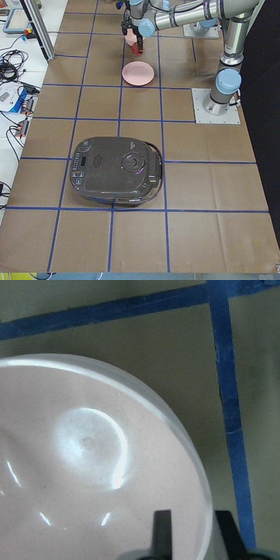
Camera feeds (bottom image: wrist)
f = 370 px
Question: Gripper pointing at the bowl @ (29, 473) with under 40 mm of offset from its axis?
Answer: No.

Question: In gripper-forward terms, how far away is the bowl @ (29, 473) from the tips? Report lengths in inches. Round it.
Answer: 2

